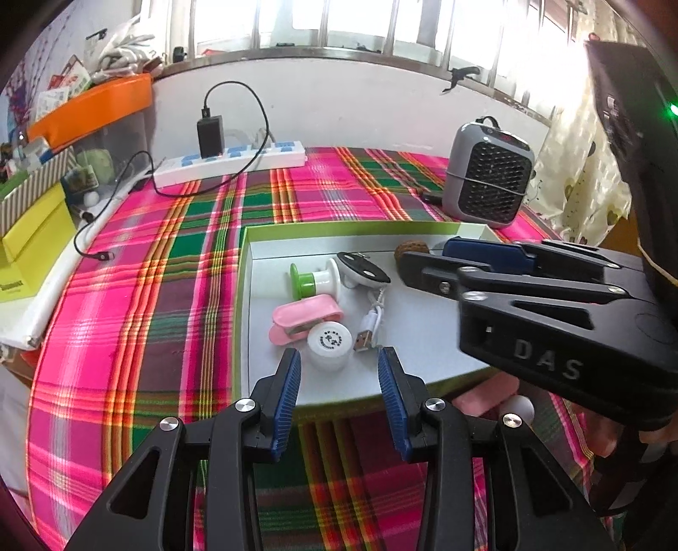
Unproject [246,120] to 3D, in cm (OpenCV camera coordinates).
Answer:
(-19.0, -34.9, 43.6)

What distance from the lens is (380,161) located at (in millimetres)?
436

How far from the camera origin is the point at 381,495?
0.108 metres

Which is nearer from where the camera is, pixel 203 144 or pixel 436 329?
pixel 436 329

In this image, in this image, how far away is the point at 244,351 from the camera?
5.78 inches

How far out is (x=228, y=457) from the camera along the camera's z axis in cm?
5.4

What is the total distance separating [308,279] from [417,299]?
9.1 cm

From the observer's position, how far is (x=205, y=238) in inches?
9.34

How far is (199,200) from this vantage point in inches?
11.59

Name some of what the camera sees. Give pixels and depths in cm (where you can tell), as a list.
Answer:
- white USB cable (362, 339)
- pink clip (305, 316): 15.5 cm
- white round jar (329, 339): 15.1 cm
- green-and-white spool (314, 278): 17.6 cm

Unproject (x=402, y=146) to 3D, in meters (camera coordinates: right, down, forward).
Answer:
(0.146, -0.327, 0.527)

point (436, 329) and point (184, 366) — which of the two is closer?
point (184, 366)

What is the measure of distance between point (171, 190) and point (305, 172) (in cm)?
21.0

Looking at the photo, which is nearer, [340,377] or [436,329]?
[340,377]

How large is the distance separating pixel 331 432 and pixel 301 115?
547 mm

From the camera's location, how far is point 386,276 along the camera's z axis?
0.204 meters

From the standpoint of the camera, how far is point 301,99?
426 mm

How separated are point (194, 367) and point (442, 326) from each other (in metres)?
0.181
